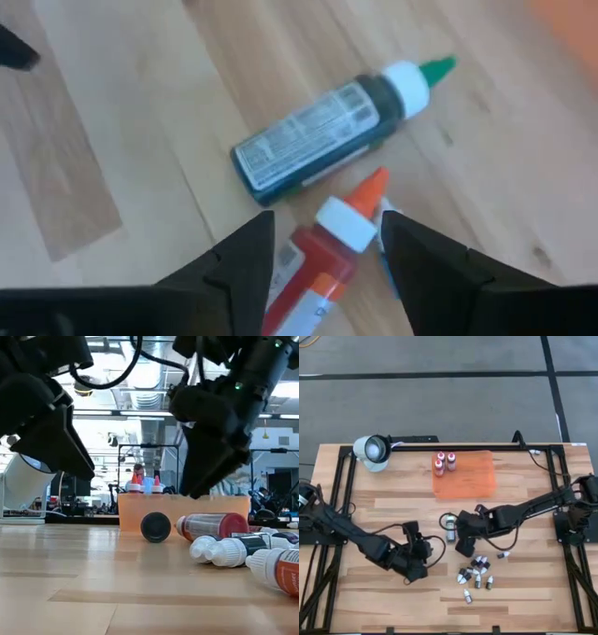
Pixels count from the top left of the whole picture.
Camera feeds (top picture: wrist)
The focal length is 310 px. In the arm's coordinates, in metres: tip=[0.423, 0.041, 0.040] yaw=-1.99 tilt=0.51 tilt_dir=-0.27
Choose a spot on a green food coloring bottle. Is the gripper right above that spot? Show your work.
Green food coloring bottle: at (322, 123)
Where the gripper would land: (329, 220)
Offset right in the image ~ -0.002 m
Offset up in the image ~ 0.043 m
Image right, in the arm's axes = (cos(yaw), sin(yaw)) = (cos(-1.99), sin(-1.99)) = (-0.407, -0.913)
Image up, in the arm's axes = (-sin(yaw), cos(yaw)) = (0.913, -0.407)
Move = offset right * image right + offset up * image up = -0.002 * (-0.407, -0.913) + 0.043 * (0.913, -0.407) = (0.040, -0.016) m
Goal = tip + move = (0.423, 0.041) + (0.040, -0.016) = (0.463, 0.025) m
Distance to move = sqrt(0.040**2 + (-0.016)**2) = 0.043 m
Lined up (within 0.02 m)? 0.043 >= 0.02, so no
